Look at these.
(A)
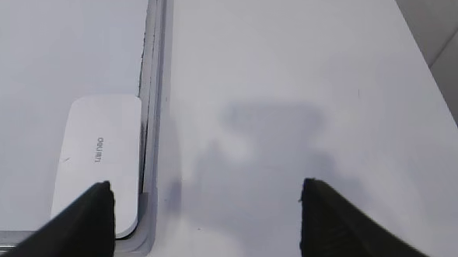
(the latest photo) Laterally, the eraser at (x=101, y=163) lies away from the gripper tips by 8 cm left.
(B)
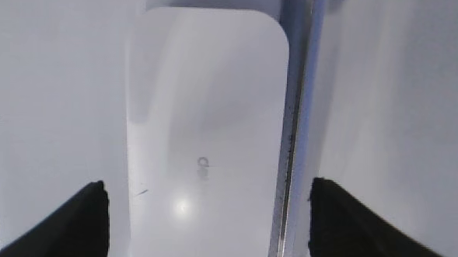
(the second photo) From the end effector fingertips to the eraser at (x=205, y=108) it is 4 cm.
